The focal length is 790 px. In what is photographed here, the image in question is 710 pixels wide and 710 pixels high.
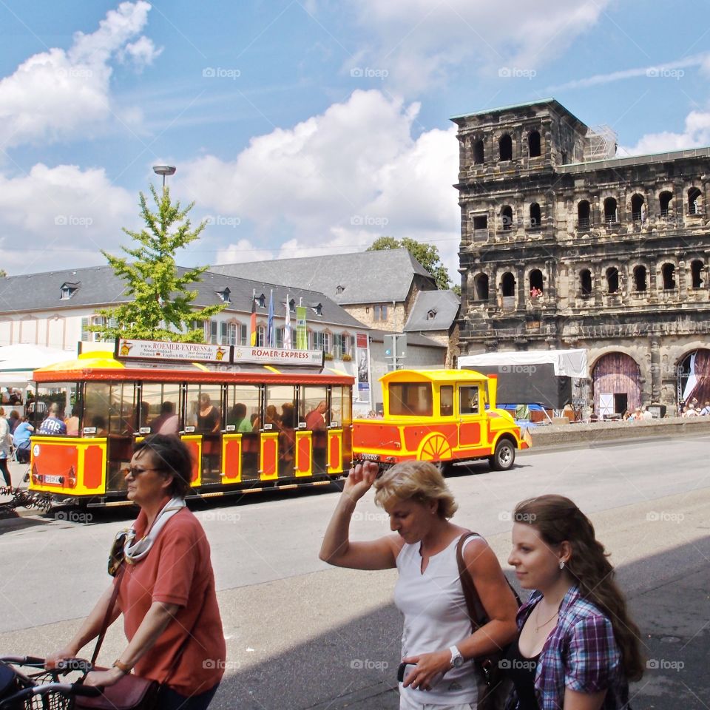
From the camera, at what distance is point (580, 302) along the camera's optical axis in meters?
51.0

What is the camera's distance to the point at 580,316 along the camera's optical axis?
166 feet

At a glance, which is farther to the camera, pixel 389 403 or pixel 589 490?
pixel 389 403

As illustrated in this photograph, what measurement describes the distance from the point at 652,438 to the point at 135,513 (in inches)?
992

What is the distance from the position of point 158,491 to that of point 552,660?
174 centimetres

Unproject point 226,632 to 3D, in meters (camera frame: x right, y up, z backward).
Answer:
(-1.07, -2.32, -6.55)

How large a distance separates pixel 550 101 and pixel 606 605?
2058 inches

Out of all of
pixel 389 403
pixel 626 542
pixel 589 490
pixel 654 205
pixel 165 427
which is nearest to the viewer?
pixel 626 542

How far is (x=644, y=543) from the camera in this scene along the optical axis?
34.4ft

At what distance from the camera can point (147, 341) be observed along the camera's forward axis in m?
13.9

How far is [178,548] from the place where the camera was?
3.17 metres

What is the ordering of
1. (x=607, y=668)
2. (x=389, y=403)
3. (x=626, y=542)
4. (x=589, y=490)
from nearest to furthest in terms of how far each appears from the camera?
(x=607, y=668) → (x=626, y=542) → (x=589, y=490) → (x=389, y=403)

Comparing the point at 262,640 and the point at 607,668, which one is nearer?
the point at 607,668

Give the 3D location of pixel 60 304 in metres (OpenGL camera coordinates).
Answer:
(-22.52, 3.87, -60.03)

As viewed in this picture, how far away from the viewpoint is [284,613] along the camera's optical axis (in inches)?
282

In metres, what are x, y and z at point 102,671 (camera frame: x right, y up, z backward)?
(-0.97, -1.21, -3.01)

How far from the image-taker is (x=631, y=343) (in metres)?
49.4

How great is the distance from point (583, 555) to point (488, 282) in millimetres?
51147

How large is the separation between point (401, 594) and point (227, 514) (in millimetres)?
10589

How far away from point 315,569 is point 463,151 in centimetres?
4788

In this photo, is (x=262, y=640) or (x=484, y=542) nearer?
(x=484, y=542)

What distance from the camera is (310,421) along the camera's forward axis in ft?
53.4

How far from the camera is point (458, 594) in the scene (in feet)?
10.4
